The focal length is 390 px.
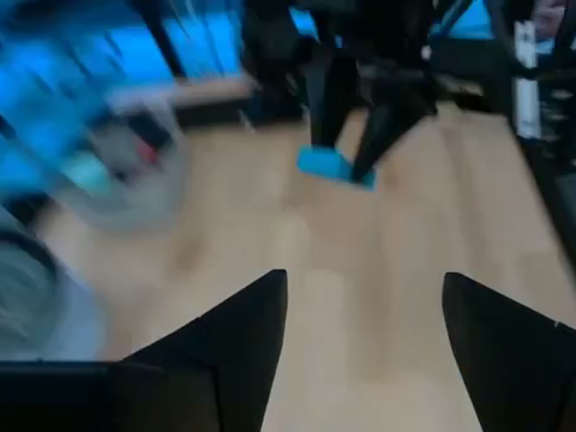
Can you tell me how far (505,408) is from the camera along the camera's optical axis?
0.232ft

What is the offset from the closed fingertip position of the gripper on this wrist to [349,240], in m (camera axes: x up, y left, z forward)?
(-0.010, -0.056, 0.369)

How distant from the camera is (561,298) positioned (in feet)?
1.195

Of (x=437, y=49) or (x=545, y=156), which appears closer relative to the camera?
(x=437, y=49)

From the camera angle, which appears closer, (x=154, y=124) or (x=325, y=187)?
(x=325, y=187)

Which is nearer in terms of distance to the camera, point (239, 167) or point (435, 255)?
point (435, 255)

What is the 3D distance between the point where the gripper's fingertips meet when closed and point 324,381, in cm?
30.2

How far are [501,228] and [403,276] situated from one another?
5.19 inches

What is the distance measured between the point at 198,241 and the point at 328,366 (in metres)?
0.250

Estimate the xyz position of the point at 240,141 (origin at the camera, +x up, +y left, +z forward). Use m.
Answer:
(0.126, 0.078, 0.667)

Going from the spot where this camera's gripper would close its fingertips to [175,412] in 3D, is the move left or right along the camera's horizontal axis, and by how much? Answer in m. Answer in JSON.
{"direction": "left", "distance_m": 0.035}

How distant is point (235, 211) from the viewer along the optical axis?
0.557 meters

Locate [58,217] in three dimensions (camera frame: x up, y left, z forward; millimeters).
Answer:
(-3, 356, 642)

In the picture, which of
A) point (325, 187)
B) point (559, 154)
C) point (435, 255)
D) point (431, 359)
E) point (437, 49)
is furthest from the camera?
point (559, 154)

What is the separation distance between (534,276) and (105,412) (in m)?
0.449

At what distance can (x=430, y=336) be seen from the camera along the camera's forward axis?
0.375 m

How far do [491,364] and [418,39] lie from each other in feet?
0.786

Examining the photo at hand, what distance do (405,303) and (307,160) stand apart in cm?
21.4

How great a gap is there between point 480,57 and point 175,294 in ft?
1.361

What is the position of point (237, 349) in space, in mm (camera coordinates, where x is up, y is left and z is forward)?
(-23, 9, 67)

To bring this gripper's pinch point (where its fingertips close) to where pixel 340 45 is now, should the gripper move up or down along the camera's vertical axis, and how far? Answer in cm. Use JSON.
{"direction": "up", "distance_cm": 14.7}

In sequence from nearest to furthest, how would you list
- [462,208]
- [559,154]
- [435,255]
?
1. [435,255]
2. [462,208]
3. [559,154]

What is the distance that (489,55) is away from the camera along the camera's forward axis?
0.211 m

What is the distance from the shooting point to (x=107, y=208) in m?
0.545

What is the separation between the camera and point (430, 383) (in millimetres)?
347

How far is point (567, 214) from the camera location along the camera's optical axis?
0.419 m

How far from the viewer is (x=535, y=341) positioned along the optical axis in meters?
0.062
